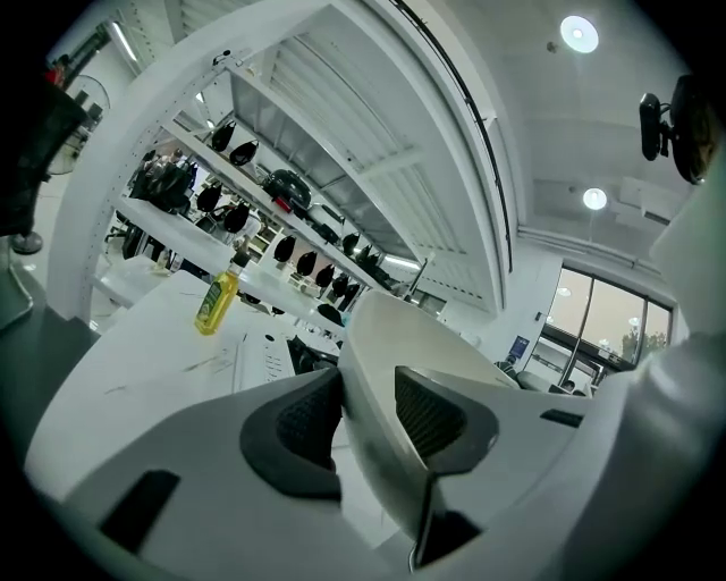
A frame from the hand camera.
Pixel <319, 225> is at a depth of 36.9 inches.
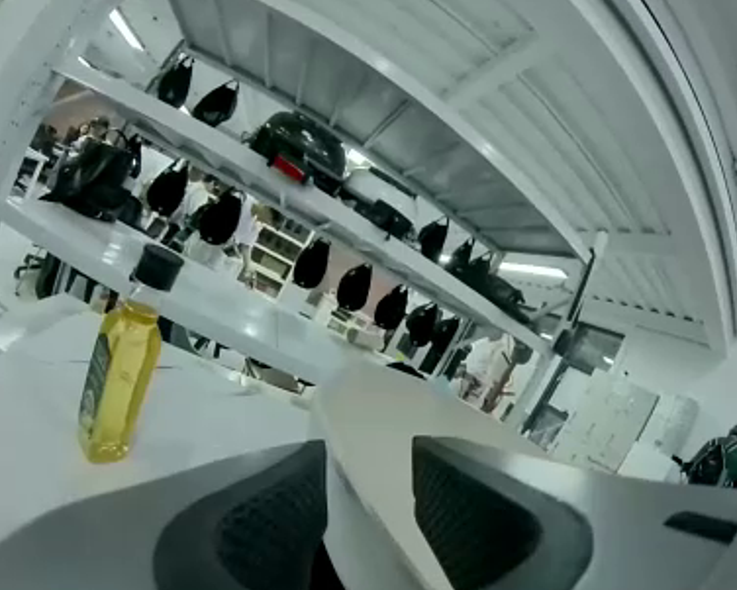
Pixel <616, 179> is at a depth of 69.6 inches.
